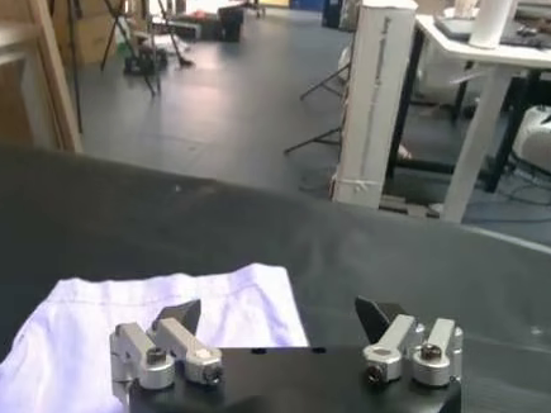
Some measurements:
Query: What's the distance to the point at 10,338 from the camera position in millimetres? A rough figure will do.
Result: The depth is 229 mm.
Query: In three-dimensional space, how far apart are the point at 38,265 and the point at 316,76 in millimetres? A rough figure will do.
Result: About 3564 mm, straight-line.
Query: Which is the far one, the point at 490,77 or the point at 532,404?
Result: I'd go with the point at 490,77.
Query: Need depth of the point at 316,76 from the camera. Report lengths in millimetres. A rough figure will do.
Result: The depth is 3614 mm.
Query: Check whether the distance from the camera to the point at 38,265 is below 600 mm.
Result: yep
